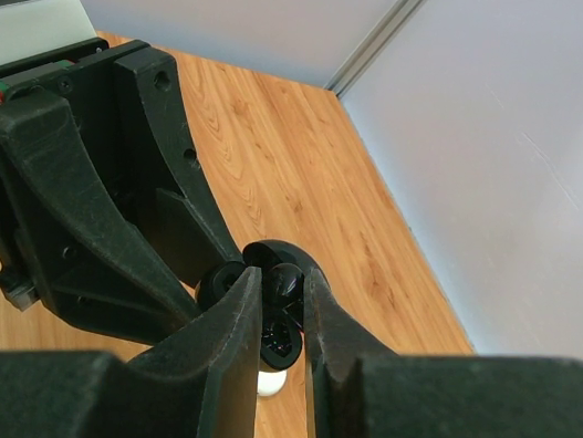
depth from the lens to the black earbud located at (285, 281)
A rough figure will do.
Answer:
6 in.
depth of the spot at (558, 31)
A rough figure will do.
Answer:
24 in.
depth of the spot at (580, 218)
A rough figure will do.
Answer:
23 in.
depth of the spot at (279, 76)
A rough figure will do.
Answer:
33 in.
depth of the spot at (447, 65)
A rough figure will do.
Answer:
29 in.
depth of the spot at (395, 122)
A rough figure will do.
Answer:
32 in.
